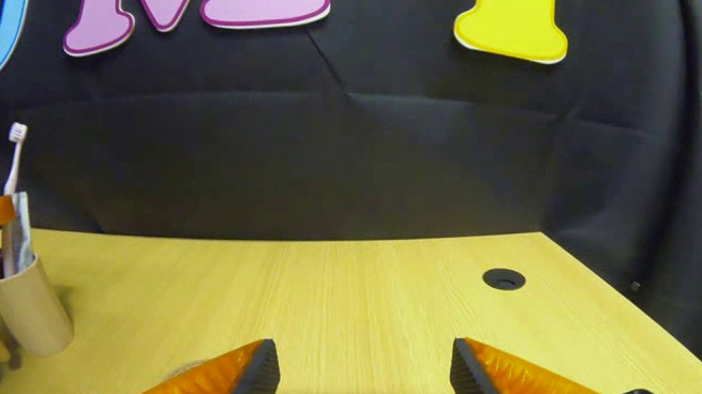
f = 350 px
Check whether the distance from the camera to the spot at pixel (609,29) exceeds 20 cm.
Yes
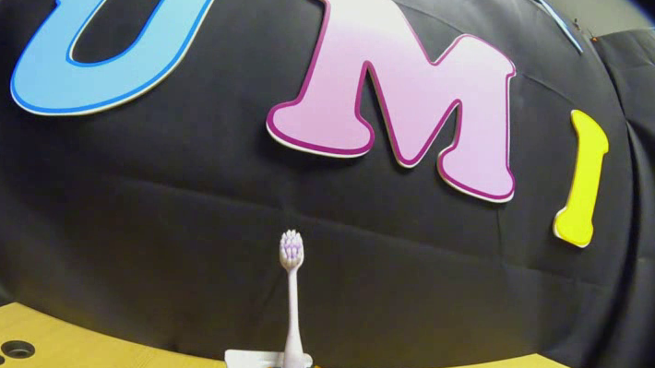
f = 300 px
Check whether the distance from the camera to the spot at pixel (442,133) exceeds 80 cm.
No
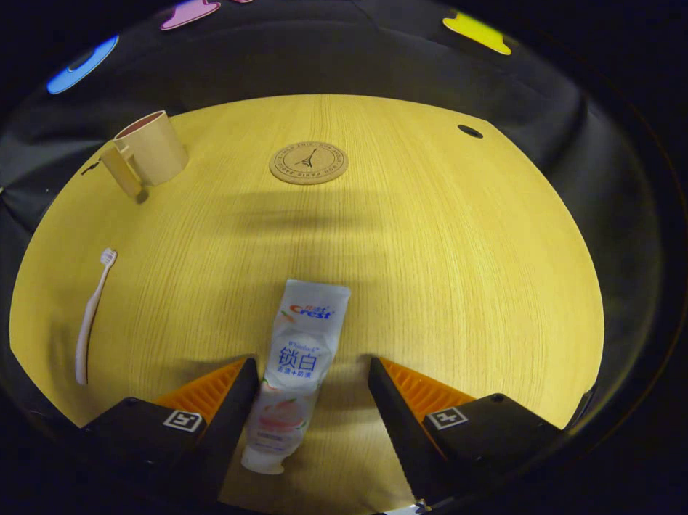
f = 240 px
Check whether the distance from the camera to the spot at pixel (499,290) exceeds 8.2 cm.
Yes
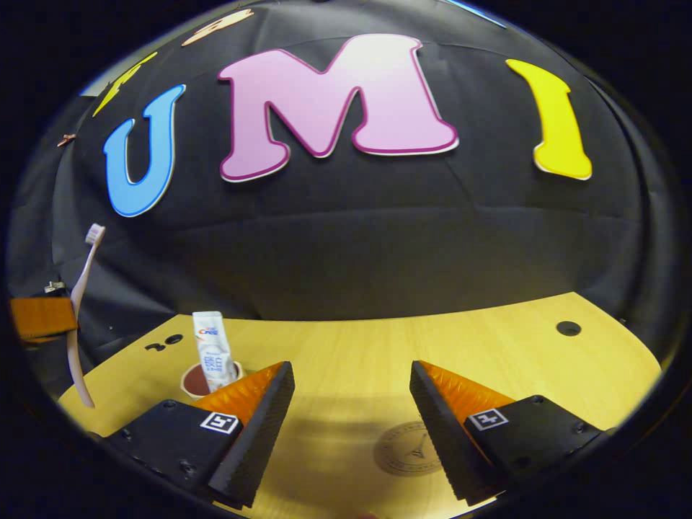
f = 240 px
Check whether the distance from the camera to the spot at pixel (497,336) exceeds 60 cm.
No
